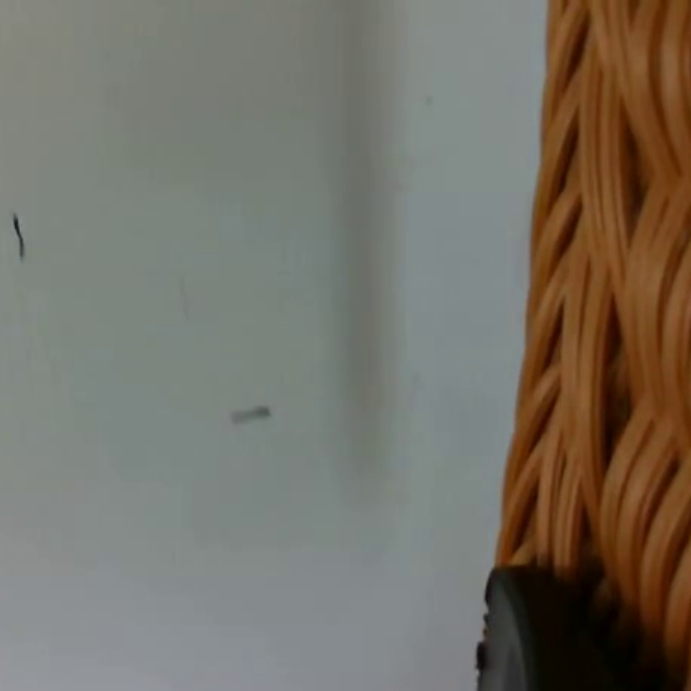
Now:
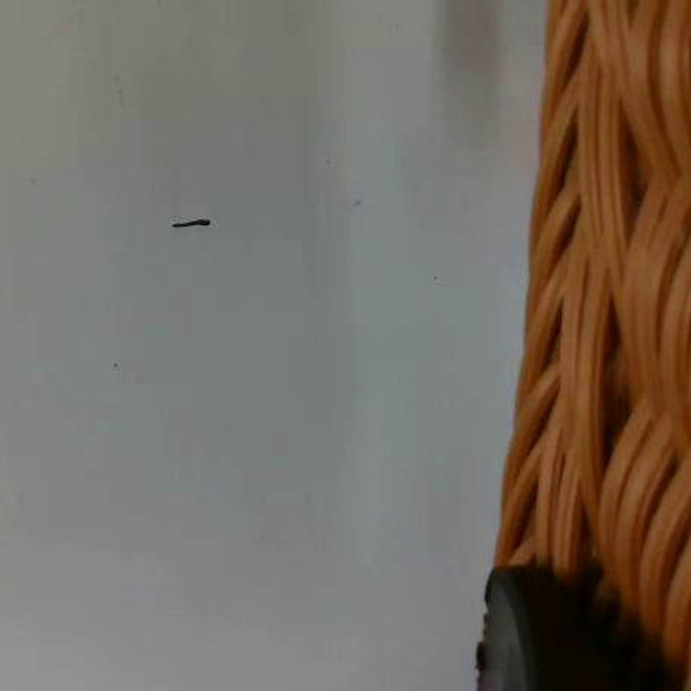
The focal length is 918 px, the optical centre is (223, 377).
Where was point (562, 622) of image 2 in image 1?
on the gripper
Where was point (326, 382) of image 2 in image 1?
[378, 541]
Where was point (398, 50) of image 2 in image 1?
[457, 211]
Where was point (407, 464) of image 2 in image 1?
[456, 613]
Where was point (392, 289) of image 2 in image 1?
[445, 445]
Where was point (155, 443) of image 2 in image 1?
[207, 618]
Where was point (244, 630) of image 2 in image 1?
out of view
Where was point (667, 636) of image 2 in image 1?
on the gripper
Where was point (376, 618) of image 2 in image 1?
out of view
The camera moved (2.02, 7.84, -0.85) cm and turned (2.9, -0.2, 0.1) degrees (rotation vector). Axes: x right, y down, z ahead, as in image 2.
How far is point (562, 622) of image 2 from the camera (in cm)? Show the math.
Match in image 1: it moves with the camera, so can't triangulate
Depth by eye ~ 10.4 cm
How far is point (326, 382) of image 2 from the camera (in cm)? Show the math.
Match in image 1: (378, 541)
Lens distortion: small
Corrected for the turn = (378, 541) rotated by (-2.9, 0.2, -0.1) degrees = (383, 589)
Disparity in y = 589 - 382 = 207 px
Pixels from centre = 589 - 377 = 212 px
Depth = (focal length * move down - pixels from centre * move ahead) / disparity = (918 * 7.84 - 212 * (-0.85)) / 207 = (7197.12 - (-180.2)) / 207 = 7377.32 / 207 = 35.6 cm
